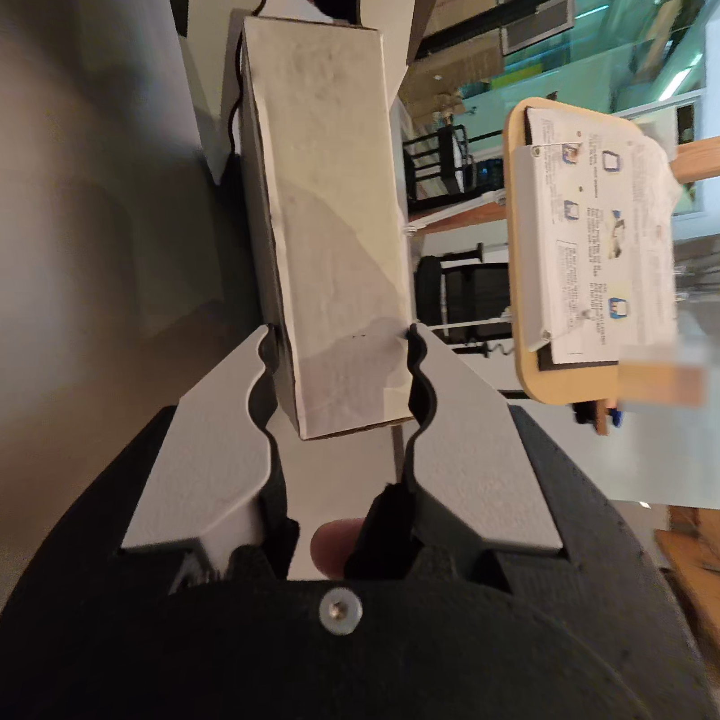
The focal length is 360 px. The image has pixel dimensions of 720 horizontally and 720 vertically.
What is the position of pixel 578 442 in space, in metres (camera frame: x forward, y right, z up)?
(4.213, 2.463, -0.934)

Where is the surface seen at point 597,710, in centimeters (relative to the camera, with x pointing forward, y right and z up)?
(4.2, 2.7, -4.0)

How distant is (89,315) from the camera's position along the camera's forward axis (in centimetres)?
13.5

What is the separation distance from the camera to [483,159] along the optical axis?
3.822 meters

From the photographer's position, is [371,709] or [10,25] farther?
[10,25]

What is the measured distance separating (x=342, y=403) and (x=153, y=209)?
125 mm

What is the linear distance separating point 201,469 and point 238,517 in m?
0.014

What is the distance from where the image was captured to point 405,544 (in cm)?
9.7

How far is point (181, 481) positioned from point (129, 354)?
104 mm

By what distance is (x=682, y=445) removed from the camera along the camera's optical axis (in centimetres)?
387.3

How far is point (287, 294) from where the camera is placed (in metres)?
0.132

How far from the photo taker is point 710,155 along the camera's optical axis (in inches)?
82.09

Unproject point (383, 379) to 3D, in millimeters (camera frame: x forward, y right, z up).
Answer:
(147, 9, -8)

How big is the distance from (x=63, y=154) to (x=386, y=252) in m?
0.125

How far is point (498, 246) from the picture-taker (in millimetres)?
3792

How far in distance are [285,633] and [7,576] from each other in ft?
0.400

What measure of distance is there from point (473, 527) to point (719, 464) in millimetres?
5256

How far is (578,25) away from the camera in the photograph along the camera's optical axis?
4.043 m

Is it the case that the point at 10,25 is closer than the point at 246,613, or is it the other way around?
the point at 246,613

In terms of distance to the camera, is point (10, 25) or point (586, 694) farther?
point (10, 25)

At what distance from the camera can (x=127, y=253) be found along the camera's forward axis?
150 millimetres
